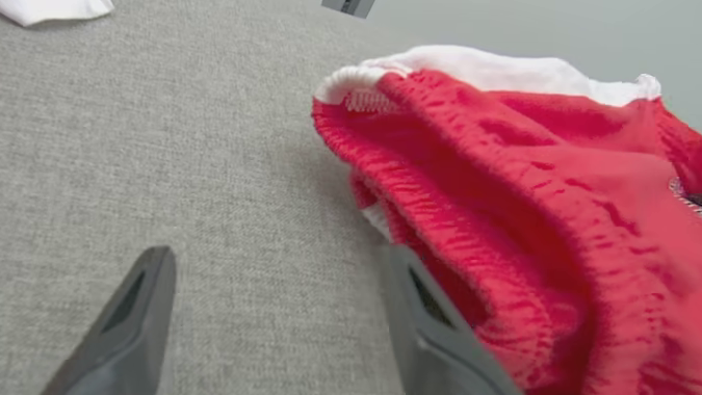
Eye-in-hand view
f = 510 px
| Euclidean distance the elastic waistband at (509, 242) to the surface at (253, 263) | 7 cm |
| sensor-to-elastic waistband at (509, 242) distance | 13 cm |
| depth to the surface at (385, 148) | 15 cm |
